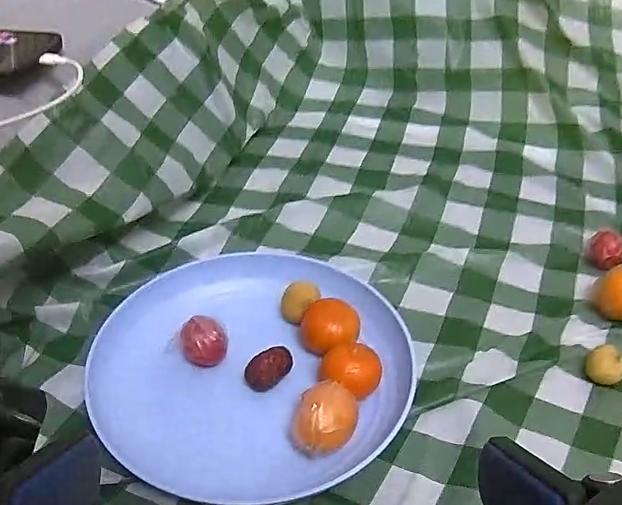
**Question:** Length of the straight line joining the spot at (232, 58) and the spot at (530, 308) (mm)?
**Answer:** roughly 372 mm

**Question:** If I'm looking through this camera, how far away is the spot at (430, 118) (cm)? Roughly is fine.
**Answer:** Maybe 62 cm.

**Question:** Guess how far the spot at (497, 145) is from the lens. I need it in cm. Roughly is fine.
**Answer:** Looks like 58 cm.

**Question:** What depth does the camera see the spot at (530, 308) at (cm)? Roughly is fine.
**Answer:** That's 42 cm.

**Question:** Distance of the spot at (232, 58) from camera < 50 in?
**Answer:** Yes

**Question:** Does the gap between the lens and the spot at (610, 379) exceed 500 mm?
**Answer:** No

